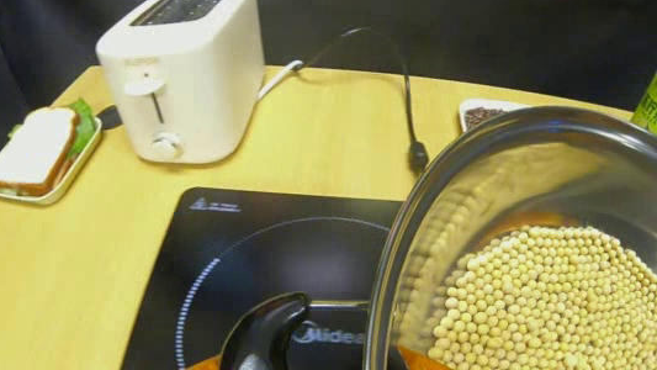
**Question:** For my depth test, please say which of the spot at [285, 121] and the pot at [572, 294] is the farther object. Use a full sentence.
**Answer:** Of the spot at [285, 121] and the pot at [572, 294], the one sitting further away is the spot at [285, 121].

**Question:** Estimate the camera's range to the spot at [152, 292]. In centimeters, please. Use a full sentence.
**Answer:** The distance between the lens and the spot at [152, 292] is 24.2 centimeters.

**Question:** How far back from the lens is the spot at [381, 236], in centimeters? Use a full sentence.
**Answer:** In camera coordinates, the spot at [381, 236] has a depth of 27.9 centimeters.

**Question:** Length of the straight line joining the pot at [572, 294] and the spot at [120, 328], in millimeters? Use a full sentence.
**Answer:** The vector from the pot at [572, 294] to the spot at [120, 328] has a length of 316 millimeters.

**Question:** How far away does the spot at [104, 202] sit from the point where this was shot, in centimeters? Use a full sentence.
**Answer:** The estimated depth of the spot at [104, 202] from the camera is 34.8 centimeters.

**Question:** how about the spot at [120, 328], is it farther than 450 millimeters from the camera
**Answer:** no

